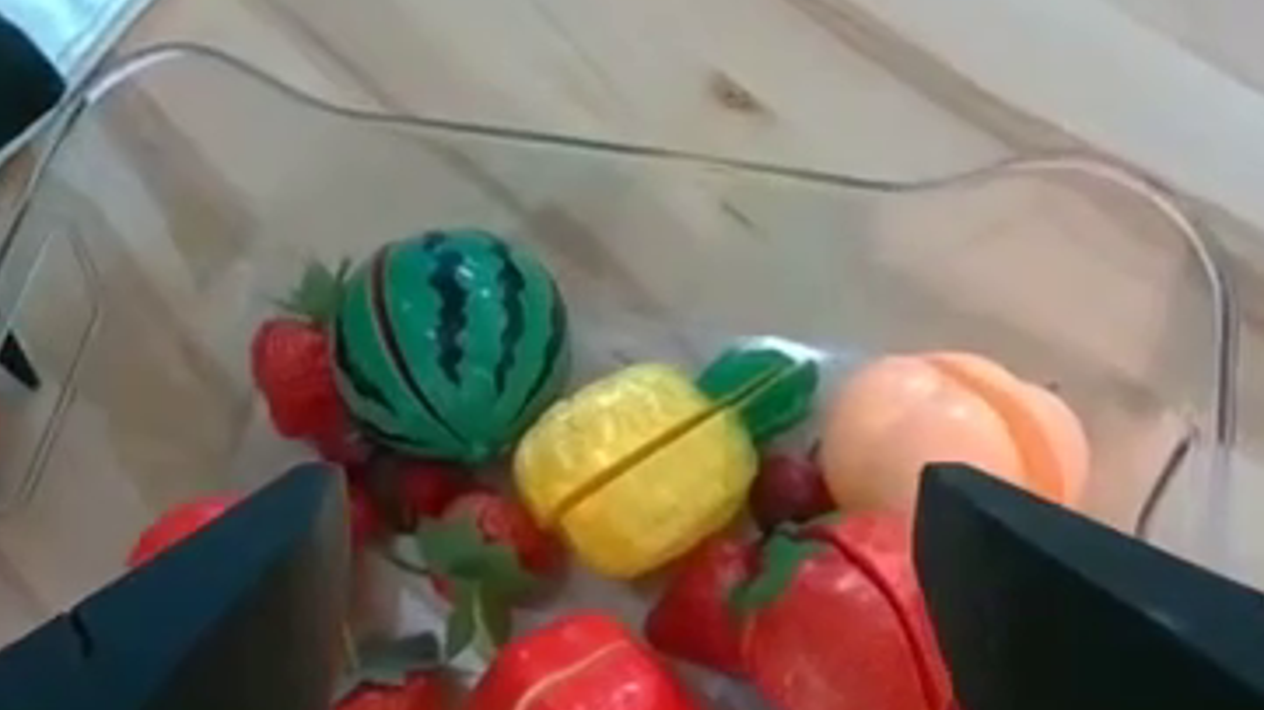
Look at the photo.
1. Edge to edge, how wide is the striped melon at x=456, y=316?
5.8cm
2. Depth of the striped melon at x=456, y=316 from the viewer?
27.8cm
